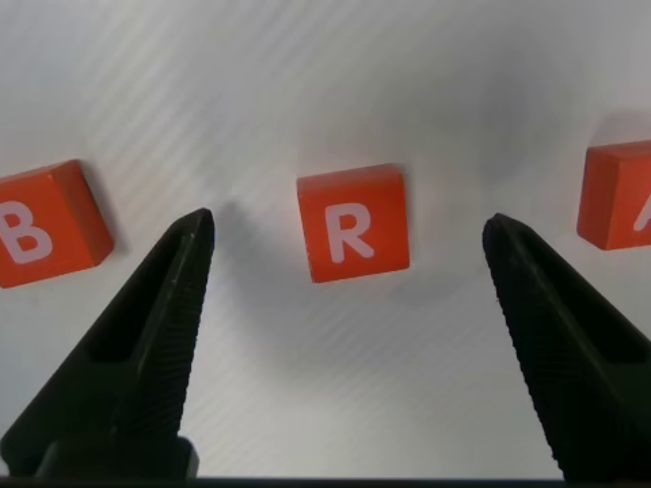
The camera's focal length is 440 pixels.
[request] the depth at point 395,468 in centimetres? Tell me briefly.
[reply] Approximately 18 centimetres.
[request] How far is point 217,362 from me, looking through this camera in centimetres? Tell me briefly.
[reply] 15 centimetres, roughly.
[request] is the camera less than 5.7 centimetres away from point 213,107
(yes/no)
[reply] No
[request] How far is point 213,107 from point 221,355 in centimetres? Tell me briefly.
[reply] About 8 centimetres apart.
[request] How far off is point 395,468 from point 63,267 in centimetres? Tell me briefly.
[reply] approx 15 centimetres
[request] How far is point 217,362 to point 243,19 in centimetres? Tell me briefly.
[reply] Around 11 centimetres.
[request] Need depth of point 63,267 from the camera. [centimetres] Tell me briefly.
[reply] Close to 12 centimetres.
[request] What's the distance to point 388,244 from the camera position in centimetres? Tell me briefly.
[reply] Estimated at 13 centimetres.
